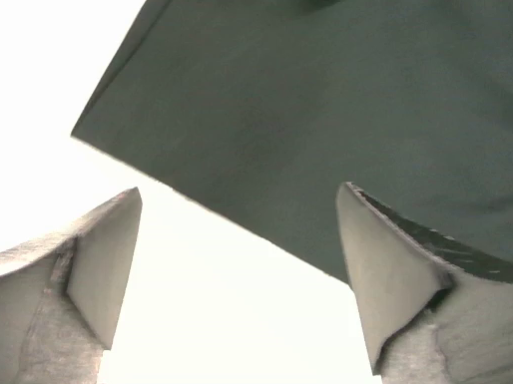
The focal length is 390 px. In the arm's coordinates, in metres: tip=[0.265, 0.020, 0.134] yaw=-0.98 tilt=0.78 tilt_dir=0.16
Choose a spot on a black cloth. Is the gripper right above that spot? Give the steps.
Black cloth: pixel (372, 50)
Where the gripper would land: (172, 145)
Offset right in the picture ~ 0.154 m
Offset up in the picture ~ 0.063 m
Picture right, in the arm's axes = (cos(yaw), sin(yaw)) = (cos(-0.98), sin(-0.98)) = (0.557, -0.830)
Picture up, in the arm's axes = (-sin(yaw), cos(yaw)) = (0.830, 0.557)
Move = offset right * picture right + offset up * picture up = 0.154 * (0.557, -0.830) + 0.063 * (0.830, 0.557) = (0.138, -0.093) m
Goal = tip + move = (0.265, 0.020) + (0.138, -0.093) = (0.403, -0.073) m
Distance to move = sqrt(0.138**2 + (-0.093)**2) = 0.166 m
Lined up (within 0.02 m)? 0.166 >= 0.02, so no
